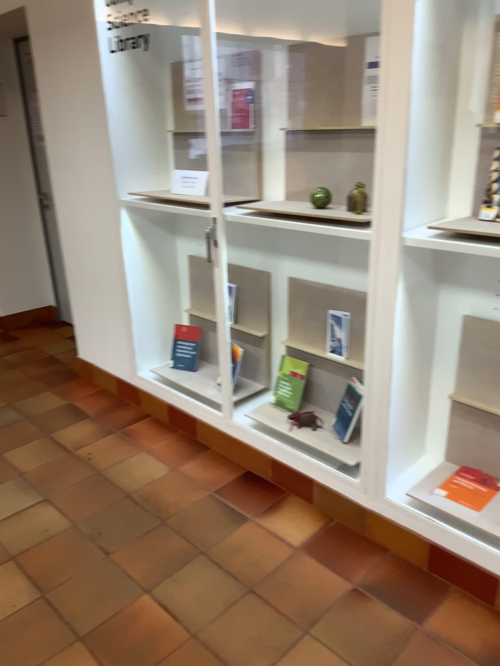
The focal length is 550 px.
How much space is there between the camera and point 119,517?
2236mm

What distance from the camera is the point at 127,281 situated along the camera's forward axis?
9.59ft

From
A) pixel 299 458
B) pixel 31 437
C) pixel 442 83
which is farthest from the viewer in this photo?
pixel 31 437

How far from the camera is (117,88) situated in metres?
2.71

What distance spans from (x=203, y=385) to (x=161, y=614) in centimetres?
126

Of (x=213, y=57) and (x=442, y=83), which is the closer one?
(x=442, y=83)

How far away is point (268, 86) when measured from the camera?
233 cm

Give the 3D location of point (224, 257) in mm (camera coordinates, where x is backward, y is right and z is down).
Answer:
(-2332, -105, -287)

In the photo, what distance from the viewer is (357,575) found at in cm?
192

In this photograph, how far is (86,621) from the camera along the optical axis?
5.81 ft

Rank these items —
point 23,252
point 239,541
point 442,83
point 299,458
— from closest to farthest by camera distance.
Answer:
point 442,83 < point 239,541 < point 299,458 < point 23,252

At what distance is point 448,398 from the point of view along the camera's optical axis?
6.85 feet

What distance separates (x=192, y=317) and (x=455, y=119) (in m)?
1.80

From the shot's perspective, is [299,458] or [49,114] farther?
[49,114]

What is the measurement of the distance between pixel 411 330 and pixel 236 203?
2.98 feet

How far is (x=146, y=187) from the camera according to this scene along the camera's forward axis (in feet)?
9.57

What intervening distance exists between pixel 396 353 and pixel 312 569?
816 mm

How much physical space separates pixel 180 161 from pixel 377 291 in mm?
1447

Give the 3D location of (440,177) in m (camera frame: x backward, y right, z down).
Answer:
(-1.78, 0.62, -0.48)

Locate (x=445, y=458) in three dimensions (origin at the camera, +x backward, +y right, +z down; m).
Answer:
(-2.14, 0.76, 0.51)

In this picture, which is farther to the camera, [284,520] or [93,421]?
[93,421]

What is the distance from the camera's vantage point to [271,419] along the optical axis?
8.34ft

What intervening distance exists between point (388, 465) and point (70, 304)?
209 cm
